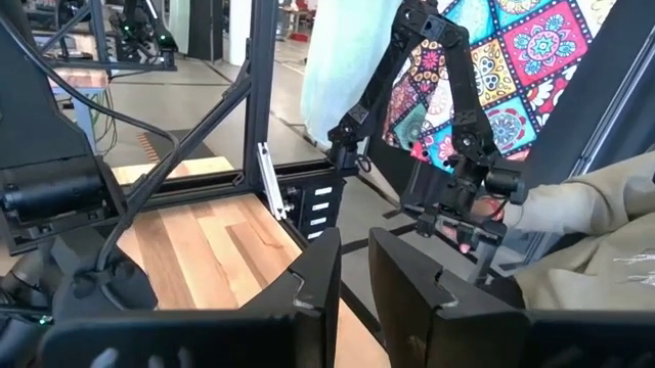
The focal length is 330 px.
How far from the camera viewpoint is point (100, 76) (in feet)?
4.408

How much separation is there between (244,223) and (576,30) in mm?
1737

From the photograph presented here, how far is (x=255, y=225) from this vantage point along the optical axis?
1.966 feet

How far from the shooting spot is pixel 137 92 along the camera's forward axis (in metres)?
3.622

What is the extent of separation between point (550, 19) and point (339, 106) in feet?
5.451

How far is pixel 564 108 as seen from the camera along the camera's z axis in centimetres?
159.3

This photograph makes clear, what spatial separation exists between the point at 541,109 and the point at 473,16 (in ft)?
2.090

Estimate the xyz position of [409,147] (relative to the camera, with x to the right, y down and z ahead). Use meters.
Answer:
(0.563, -0.274, 2.325)

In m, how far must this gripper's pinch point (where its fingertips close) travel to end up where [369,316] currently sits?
0.386

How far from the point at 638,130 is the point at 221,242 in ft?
5.762

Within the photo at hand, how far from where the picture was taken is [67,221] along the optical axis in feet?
0.800

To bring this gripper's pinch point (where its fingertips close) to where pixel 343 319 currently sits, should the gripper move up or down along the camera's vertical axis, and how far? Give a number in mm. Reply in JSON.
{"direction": "down", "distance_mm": 160}

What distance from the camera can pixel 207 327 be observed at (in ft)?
0.114

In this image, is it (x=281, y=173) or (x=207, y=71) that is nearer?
(x=281, y=173)

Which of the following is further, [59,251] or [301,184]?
[301,184]

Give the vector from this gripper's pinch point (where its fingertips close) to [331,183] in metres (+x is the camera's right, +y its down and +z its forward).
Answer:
(-0.007, -0.027, 0.690)

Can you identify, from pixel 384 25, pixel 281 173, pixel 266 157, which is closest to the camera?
pixel 266 157

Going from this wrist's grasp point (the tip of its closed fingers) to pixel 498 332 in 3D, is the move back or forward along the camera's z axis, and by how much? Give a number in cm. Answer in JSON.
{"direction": "back", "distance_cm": 6.7}

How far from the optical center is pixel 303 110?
127.93 inches

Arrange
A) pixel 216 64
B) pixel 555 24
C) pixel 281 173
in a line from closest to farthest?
pixel 281 173 → pixel 555 24 → pixel 216 64

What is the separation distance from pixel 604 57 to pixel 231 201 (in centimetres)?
171.2

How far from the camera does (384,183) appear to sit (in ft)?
8.933

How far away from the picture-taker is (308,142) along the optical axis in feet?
10.720

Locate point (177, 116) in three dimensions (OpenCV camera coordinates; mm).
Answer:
(-1470, -685, 3192)

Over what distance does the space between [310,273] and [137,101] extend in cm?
396.0

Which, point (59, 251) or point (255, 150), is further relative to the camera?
point (255, 150)

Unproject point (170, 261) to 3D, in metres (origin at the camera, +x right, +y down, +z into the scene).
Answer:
(-0.236, 0.111, 0.490)
